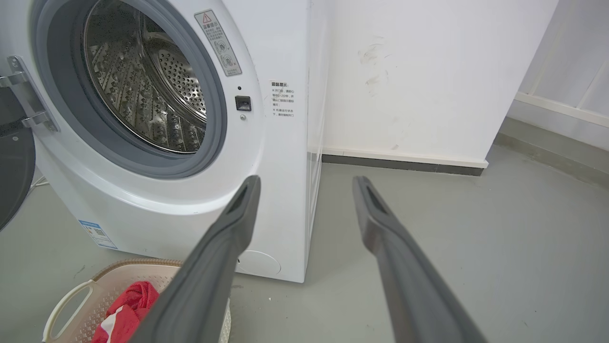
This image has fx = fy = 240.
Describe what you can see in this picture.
A white front-loading washing machine stands open on a grey floor beside a white wall, with a basket holding red fabric in front of it and two gripper fingers reaching into view.
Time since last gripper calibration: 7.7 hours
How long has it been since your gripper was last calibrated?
7.7 hours
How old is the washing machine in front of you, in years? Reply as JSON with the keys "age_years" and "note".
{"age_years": null, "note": "The machine's age can't be told from the photo."}
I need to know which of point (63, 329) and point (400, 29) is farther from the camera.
The more distant is point (400, 29).
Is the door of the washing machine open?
Yes, the washing machine's door is open.
